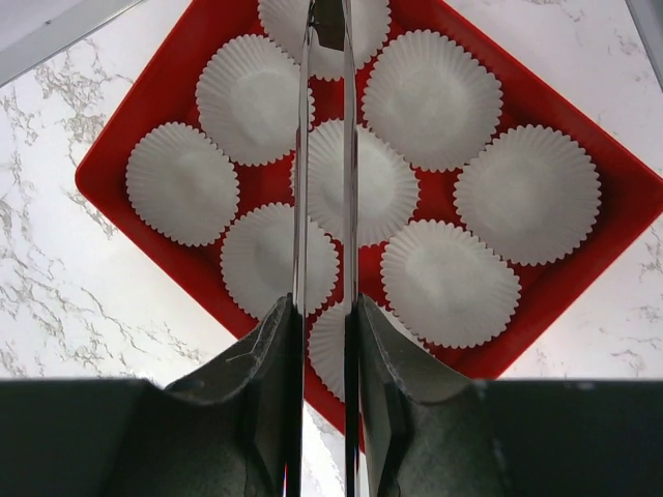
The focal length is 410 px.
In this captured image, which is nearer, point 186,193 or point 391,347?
point 391,347

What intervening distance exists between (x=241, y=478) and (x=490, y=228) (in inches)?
7.83

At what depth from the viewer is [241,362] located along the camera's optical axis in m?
0.087

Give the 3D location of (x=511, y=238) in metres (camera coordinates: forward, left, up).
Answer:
(0.225, -0.102, 0.006)

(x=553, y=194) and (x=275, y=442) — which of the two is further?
(x=553, y=194)

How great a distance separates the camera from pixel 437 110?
0.739 feet

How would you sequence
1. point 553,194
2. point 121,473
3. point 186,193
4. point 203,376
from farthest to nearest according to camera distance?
point 186,193, point 553,194, point 203,376, point 121,473

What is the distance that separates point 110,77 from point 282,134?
149 millimetres

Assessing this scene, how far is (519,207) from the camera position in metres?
0.223

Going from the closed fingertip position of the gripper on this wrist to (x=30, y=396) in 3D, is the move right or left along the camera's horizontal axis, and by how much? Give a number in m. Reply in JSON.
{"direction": "left", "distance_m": 0.023}

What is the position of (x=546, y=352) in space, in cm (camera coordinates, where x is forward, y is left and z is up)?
(25.6, -13.8, -6.6)

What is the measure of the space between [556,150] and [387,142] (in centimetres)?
9.0

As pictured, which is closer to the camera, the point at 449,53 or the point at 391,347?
the point at 391,347

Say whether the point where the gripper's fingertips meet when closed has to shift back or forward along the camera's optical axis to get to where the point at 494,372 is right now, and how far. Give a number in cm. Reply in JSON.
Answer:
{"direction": "forward", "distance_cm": 5.4}

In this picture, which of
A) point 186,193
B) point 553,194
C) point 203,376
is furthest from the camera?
point 186,193

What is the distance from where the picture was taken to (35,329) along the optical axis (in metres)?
0.318

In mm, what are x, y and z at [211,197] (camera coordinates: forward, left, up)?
(256, 75, 33)

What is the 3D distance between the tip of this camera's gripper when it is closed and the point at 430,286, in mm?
107

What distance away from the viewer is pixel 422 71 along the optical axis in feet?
0.736

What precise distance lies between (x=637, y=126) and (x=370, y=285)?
0.604 feet

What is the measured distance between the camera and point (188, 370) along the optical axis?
298 millimetres

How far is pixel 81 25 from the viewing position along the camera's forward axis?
0.291m

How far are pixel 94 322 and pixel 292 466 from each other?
0.841 ft

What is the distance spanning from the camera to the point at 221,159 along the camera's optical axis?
0.252 meters

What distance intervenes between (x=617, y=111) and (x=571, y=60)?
4.1 centimetres

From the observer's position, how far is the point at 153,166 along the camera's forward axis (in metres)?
0.263

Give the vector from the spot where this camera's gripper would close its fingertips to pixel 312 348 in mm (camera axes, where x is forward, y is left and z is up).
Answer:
(100, 9, -40)
